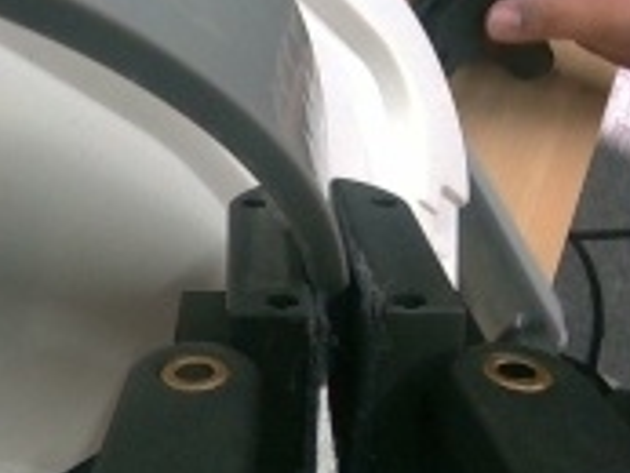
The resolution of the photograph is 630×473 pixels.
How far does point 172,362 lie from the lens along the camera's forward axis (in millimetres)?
75

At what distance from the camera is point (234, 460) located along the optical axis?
6.3 centimetres

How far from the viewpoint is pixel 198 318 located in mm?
86

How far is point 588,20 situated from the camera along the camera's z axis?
381 mm

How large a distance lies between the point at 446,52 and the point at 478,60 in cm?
9.4

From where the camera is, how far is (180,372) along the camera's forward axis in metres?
0.07

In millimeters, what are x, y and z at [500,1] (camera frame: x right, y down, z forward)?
(85, -109, 373)

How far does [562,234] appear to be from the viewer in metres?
0.40

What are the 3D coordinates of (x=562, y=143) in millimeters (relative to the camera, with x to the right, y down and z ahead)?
(131, -50, 438)

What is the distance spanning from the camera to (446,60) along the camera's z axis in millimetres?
379

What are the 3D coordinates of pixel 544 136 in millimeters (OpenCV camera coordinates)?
(122, -54, 439)

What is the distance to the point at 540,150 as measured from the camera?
17.02 inches

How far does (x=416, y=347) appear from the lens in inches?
3.20
